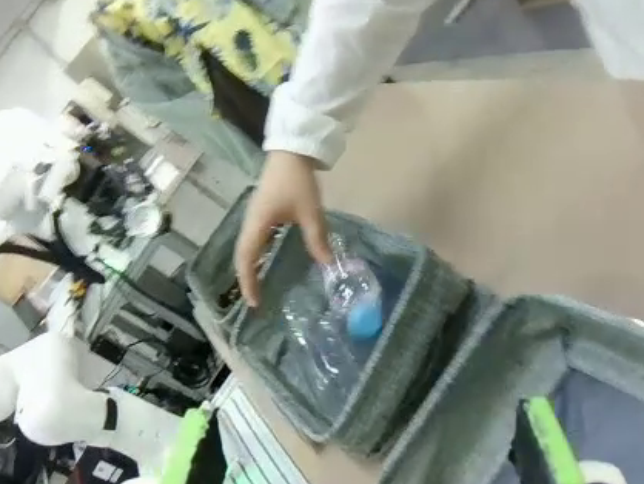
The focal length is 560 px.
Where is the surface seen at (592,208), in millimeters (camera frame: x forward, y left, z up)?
(514, -272, 35)

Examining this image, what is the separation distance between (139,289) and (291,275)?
1723 millimetres

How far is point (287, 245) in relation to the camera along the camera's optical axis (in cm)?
75.3

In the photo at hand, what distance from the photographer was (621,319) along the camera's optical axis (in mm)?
345

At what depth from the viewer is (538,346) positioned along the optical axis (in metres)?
0.450

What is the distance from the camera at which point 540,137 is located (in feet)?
2.094

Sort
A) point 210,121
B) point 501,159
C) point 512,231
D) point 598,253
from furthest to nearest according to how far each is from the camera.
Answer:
point 210,121 → point 501,159 → point 512,231 → point 598,253

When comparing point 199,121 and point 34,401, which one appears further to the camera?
point 199,121

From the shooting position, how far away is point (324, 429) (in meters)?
0.529

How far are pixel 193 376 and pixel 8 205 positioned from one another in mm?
1965

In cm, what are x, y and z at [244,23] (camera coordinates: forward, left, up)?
(113.1, 17.2, 47.0)

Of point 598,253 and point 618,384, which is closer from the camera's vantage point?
point 618,384

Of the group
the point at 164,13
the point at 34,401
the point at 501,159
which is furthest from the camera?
the point at 164,13

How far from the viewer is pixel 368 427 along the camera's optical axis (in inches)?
20.15

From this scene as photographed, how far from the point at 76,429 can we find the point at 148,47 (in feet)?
2.936

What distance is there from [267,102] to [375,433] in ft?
2.964

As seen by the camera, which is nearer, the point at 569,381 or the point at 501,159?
the point at 569,381

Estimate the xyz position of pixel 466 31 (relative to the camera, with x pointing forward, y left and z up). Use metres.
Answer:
(2.844, -0.781, 1.167)

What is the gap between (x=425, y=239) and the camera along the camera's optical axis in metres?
0.695

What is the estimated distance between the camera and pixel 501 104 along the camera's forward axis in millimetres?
743

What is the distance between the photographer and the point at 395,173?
33.22 inches

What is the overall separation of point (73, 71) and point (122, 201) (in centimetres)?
524.5

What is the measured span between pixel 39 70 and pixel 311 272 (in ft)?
18.004
